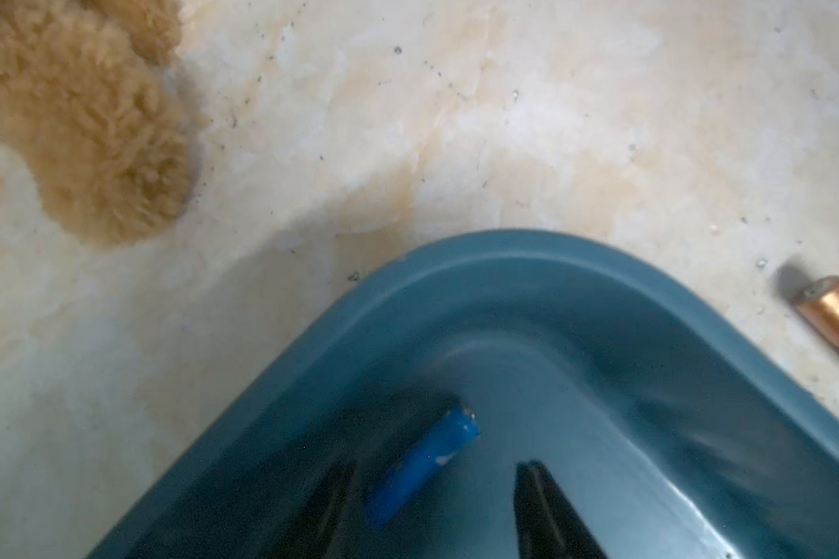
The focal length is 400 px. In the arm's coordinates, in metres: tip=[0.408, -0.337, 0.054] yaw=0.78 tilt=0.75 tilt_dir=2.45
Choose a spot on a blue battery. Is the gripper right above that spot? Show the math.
Blue battery: at (421, 469)
Going straight down, the gripper lands at: (455, 458)
Gap right in the image ≈ -0.011 m
Gap up in the image ≈ -0.002 m
Image right, in the arm's axes = (cos(yaw), sin(yaw)) = (cos(0.78), sin(0.78)) = (0.711, 0.703)
Image up, in the arm's axes = (-sin(yaw), cos(yaw)) = (-0.703, 0.711)
Move = gap right × image right + gap up × image up = -0.011 × (0.711, 0.703) + (-0.002) × (-0.703, 0.711) = (-0.006, -0.009) m
Target = tip + move = (0.408, -0.337) + (-0.006, -0.009) = (0.402, -0.346) m
Length of the move = √((-0.006)² + (-0.009)²) = 0.011 m
Lined up (within 0.02 m)? 0.011 < 0.02, so yes
